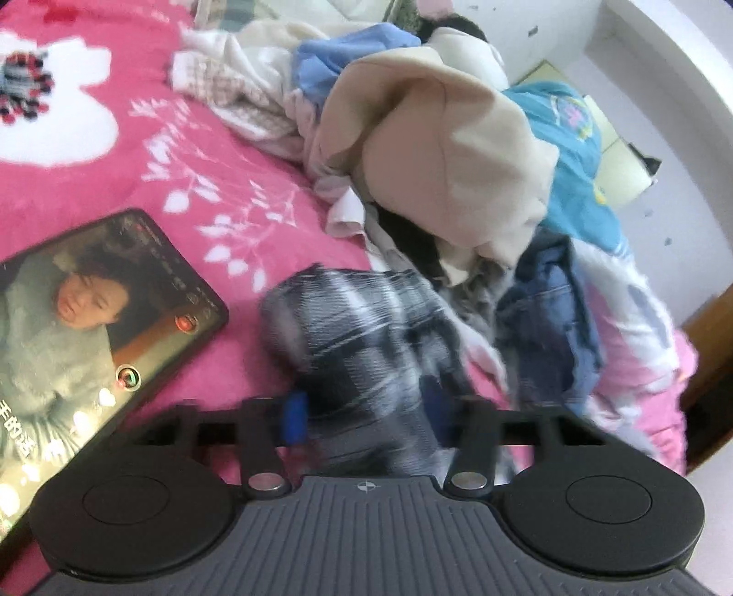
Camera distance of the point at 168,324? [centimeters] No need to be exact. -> 12 centimeters
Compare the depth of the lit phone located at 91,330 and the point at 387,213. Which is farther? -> the point at 387,213
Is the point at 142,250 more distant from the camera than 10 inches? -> no
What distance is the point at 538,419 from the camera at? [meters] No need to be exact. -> 0.08 meters
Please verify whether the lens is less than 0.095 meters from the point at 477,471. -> yes
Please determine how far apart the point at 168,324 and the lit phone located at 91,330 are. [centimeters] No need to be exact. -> 3 centimeters
